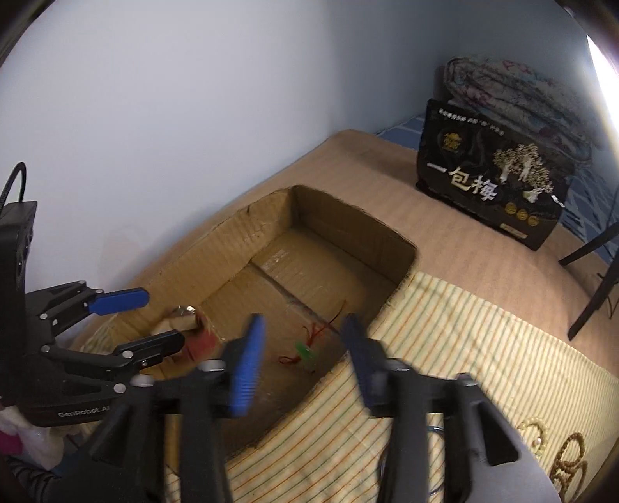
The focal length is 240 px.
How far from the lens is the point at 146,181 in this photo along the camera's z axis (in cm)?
26.4

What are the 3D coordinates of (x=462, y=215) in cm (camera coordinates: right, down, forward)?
(22.5, -5.4, 29.9)

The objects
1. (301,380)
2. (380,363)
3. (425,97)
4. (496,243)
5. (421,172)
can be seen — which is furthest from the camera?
(425,97)

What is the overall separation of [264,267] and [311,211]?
0.08 m

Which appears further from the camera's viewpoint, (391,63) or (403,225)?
(391,63)

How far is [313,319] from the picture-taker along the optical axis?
0.21 meters

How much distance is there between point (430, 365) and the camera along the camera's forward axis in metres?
0.17

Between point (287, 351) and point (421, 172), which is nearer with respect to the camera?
point (287, 351)

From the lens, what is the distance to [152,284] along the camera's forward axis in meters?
0.20

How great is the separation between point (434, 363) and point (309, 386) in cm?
11.2

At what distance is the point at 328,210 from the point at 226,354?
192mm

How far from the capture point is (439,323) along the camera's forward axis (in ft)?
0.66

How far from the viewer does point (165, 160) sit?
0.27m

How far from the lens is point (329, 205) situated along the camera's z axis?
24.2 cm

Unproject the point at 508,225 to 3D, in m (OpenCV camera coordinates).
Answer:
(0.280, -0.038, 0.251)

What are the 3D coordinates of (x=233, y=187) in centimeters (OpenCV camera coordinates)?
(-12.6, -10.7, 37.6)

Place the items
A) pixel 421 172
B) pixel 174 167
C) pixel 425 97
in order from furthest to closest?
pixel 425 97, pixel 421 172, pixel 174 167

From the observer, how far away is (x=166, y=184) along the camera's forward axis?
0.29 meters

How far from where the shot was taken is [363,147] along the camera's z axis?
17.38 inches

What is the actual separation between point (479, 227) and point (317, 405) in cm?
30.7

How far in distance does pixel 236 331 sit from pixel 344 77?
51.2 centimetres

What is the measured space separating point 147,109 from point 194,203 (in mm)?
167

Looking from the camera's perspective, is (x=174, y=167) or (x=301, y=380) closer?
(x=301, y=380)
